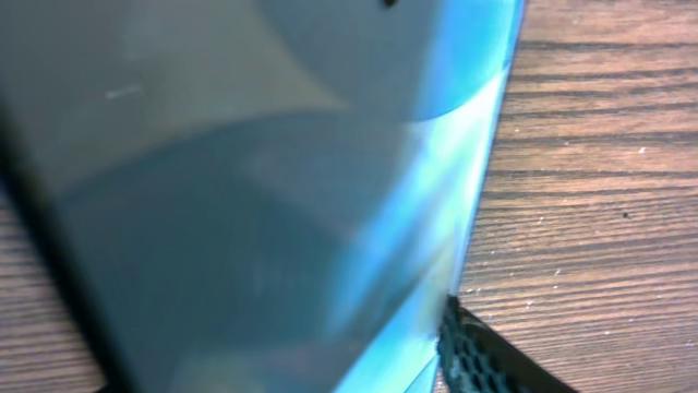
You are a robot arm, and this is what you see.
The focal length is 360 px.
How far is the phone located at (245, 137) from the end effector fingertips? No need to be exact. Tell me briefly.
Estimated at 55 mm.
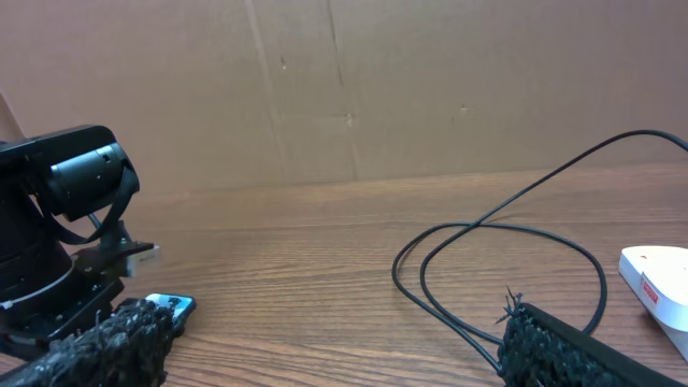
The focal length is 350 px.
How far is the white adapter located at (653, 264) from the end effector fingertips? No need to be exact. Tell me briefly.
Estimated at 332 mm.
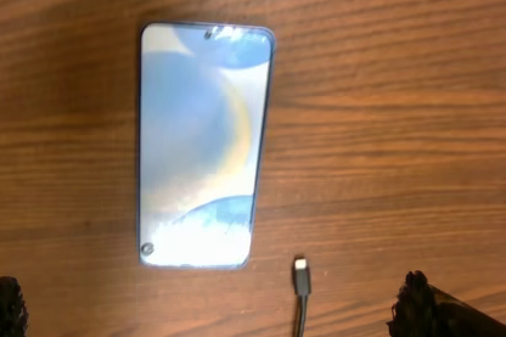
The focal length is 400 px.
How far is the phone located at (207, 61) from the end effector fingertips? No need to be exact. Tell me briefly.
Estimated at 153 mm.
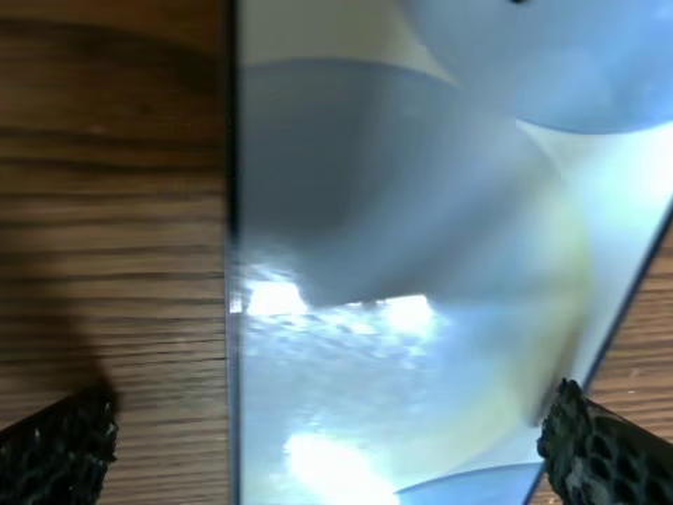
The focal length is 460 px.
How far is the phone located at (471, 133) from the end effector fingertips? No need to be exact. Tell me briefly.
Estimated at 62 mm.
